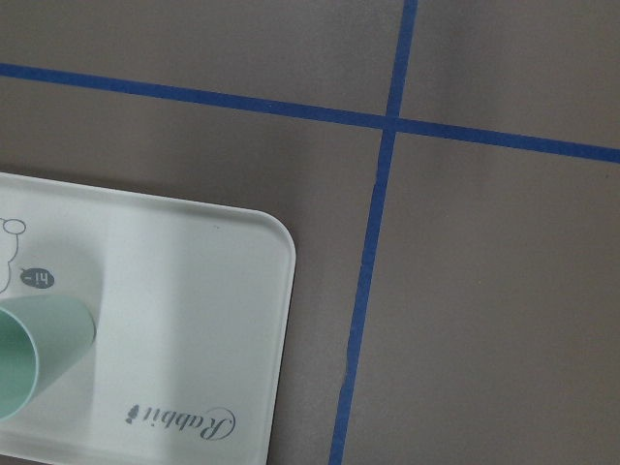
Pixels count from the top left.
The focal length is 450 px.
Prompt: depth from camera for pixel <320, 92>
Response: 33.9 centimeters

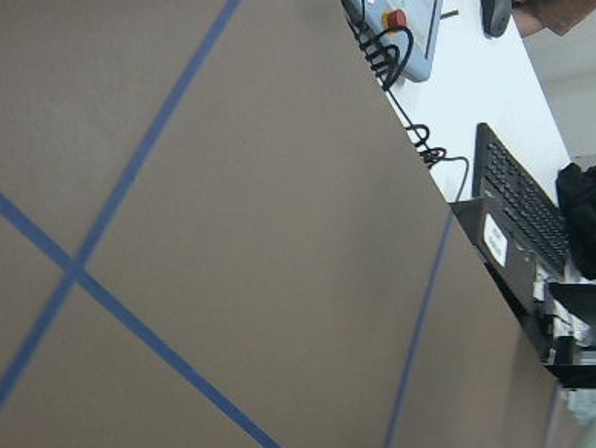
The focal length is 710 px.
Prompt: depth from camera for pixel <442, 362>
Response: 81.7 centimeters

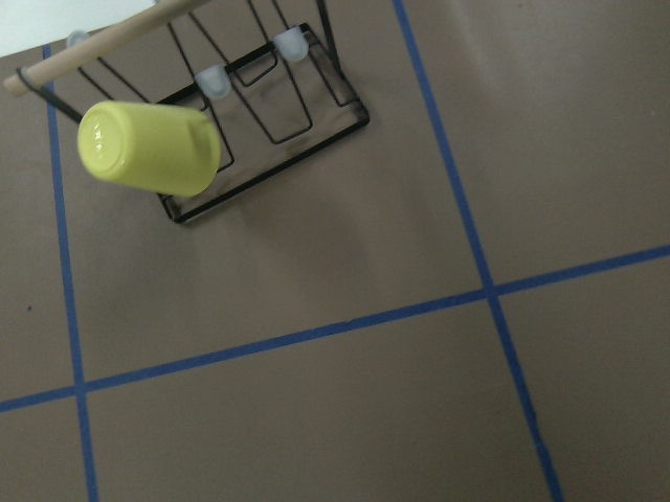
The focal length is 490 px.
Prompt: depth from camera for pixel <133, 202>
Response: 47.8 centimeters

